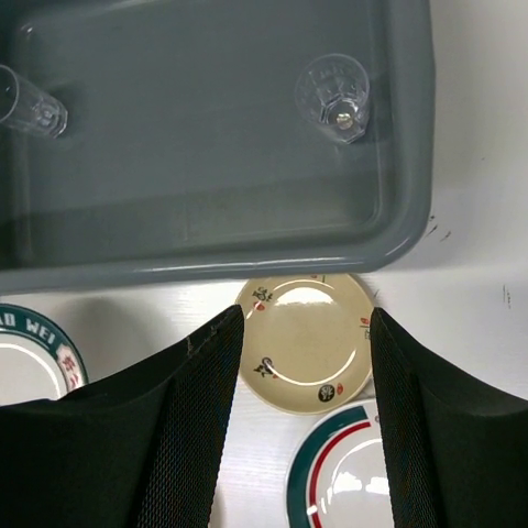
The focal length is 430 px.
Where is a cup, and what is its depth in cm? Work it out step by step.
Position in the image: (6, 99)
Endpoints: (14, 127), (25, 79)
Size in the image = sqrt((25 - 14)^2 + (127 - 79)^2) = 49 px
Real size: about 5.2 cm
Distance from the camera = focal length * real size / size in the image = 430 * 5.2 / 49 = 45.6 cm
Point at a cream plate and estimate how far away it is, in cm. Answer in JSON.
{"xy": [306, 356], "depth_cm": 43.1}
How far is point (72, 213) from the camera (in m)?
0.501
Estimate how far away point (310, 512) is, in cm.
41.7
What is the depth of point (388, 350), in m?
0.105
